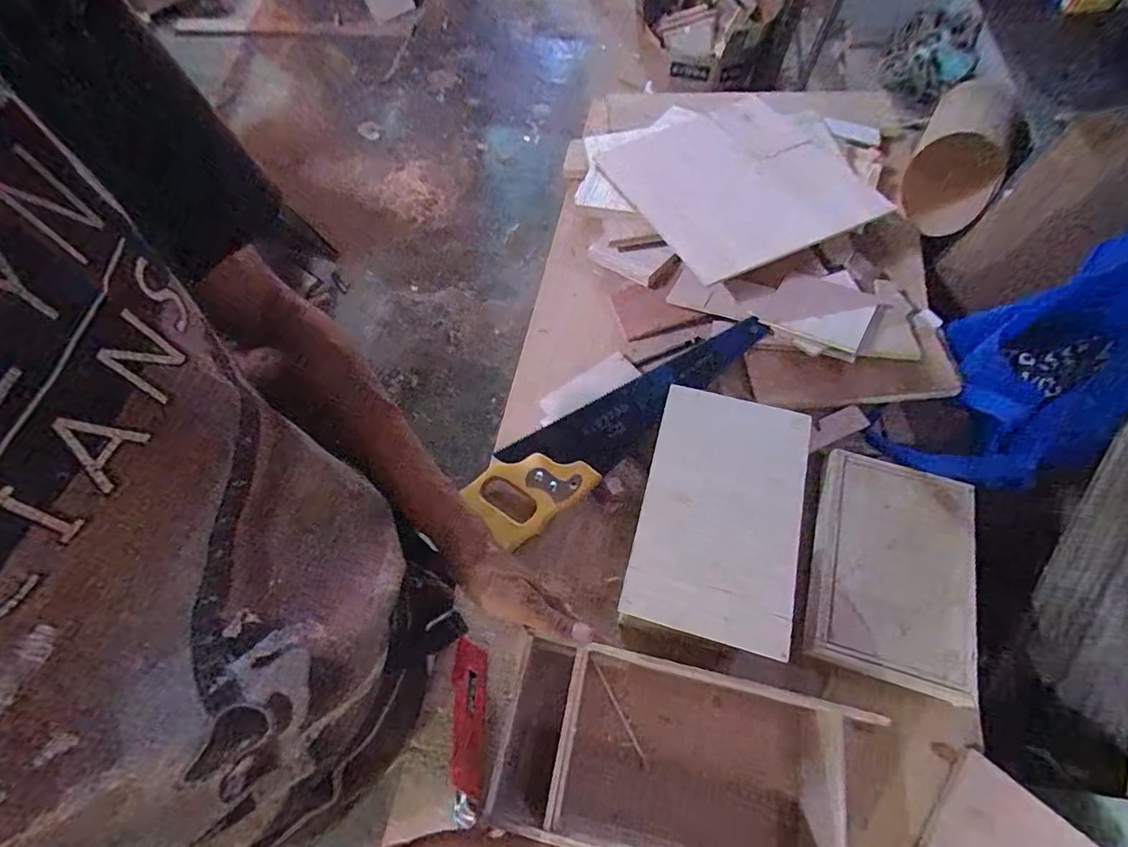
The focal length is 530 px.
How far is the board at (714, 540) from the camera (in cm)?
46.8
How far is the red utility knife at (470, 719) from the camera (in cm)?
50.3
